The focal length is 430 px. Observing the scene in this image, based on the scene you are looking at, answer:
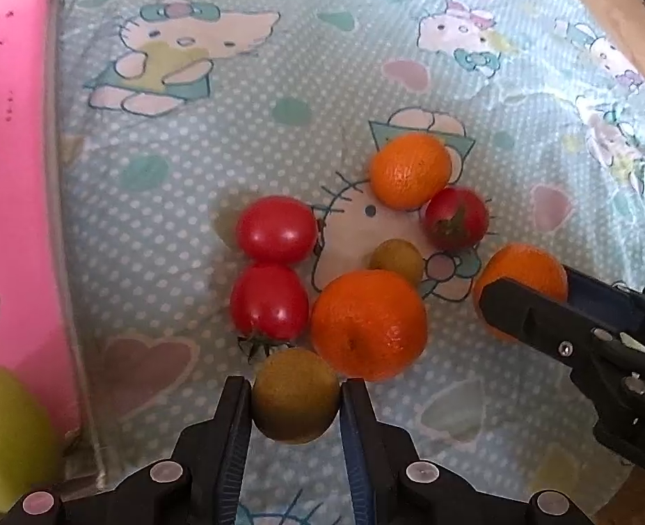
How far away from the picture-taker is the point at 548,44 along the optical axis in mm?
340

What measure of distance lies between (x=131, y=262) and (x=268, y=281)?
5.5 cm

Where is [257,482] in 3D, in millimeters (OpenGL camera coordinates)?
(-21, -75, -132)

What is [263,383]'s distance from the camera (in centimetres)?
11.2

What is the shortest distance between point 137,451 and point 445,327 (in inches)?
5.22

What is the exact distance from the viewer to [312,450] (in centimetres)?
14.2

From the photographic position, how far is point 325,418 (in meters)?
0.11

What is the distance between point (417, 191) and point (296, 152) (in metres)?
0.06

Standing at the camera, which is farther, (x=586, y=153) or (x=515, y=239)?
(x=586, y=153)

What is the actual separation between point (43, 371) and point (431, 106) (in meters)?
0.24

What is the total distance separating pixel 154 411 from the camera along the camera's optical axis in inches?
5.29

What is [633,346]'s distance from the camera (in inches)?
4.58

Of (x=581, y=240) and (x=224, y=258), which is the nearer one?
(x=224, y=258)

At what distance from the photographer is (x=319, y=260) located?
179 millimetres

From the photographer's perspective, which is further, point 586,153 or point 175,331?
point 586,153

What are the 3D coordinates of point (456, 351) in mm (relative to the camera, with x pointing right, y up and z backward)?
(57, -38, -174)

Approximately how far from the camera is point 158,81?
0.19 m

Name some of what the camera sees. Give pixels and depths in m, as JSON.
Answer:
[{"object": "small olive-green fruit", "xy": [296, 395], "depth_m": 0.109}, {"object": "Hello Kitty bedsheet", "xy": [239, 82], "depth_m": 0.205}]
